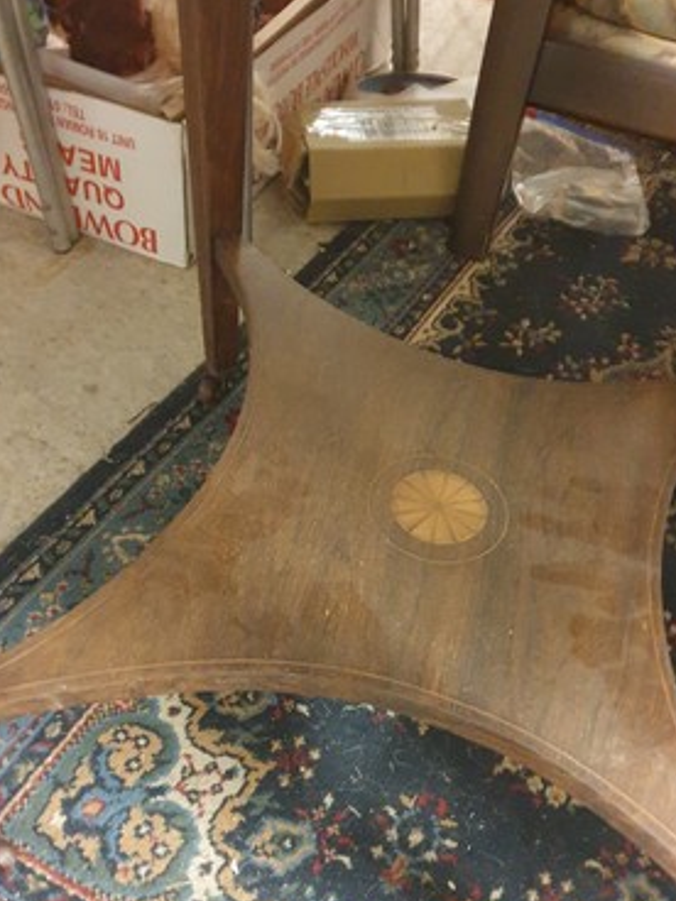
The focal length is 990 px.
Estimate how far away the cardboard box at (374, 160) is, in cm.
132.6
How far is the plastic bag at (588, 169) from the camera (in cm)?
141.8
